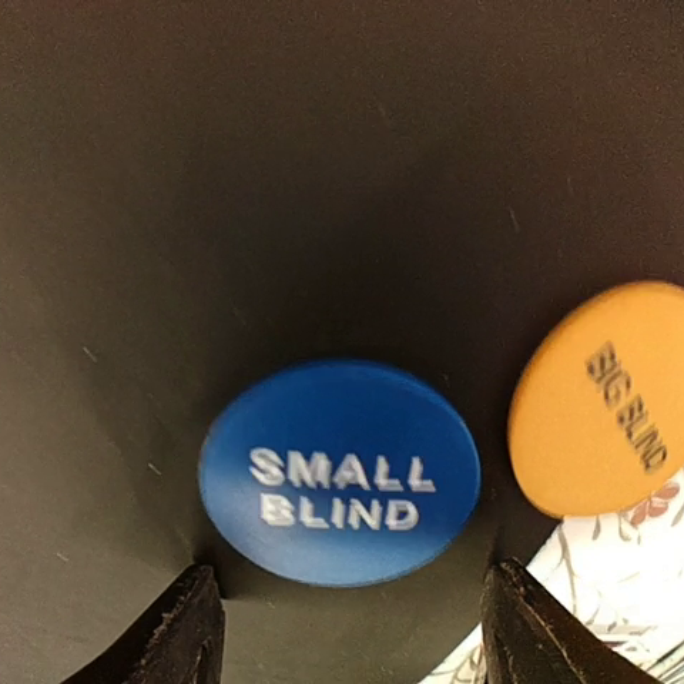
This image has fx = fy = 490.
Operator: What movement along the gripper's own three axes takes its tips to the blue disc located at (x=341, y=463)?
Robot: Should be 2mm to the left, 37mm up and 2mm back.
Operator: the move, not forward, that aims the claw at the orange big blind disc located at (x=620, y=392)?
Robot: 47mm to the right and 46mm up, roughly.
